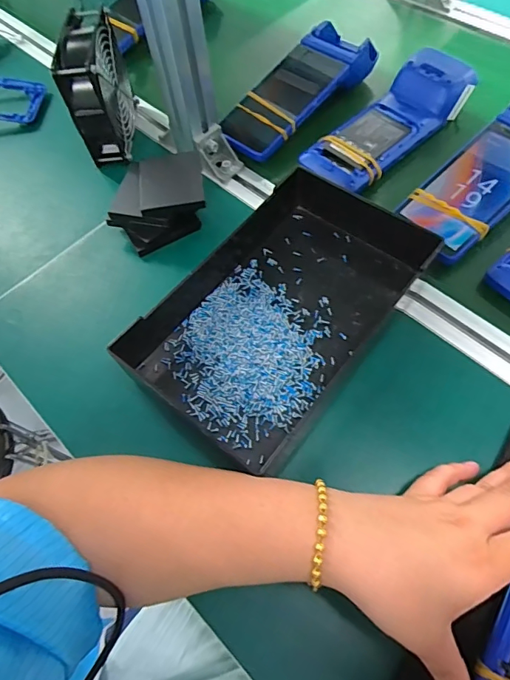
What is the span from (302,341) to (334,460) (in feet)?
0.347

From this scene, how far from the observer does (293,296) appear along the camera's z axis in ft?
1.396

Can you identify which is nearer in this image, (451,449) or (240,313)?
(451,449)

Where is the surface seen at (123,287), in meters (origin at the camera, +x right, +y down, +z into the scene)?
(-0.135, -0.054, 0.462)

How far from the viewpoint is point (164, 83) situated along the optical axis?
0.453 meters

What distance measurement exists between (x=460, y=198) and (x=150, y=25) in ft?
1.106

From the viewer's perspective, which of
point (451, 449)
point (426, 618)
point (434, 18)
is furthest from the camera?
point (434, 18)

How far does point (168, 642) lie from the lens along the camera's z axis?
0.448 m

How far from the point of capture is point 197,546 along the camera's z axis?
0.879ft

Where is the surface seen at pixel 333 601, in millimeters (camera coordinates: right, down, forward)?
(54, 179, 307)

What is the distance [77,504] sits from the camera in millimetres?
285

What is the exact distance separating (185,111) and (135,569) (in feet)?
1.401

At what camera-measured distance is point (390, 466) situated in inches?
14.43

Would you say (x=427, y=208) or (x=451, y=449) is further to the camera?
(x=427, y=208)

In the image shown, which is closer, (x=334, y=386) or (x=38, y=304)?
(x=334, y=386)

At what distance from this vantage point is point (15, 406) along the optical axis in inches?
46.51

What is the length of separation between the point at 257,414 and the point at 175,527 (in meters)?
0.124

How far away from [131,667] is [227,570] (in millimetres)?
268

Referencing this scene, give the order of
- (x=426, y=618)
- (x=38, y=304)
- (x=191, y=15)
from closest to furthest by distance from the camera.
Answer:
(x=426, y=618) < (x=191, y=15) < (x=38, y=304)

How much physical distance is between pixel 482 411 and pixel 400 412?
0.214ft

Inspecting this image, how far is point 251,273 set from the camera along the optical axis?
0.439 meters

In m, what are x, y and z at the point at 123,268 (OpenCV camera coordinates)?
(-0.137, -0.074, 0.467)

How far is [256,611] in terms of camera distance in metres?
0.304
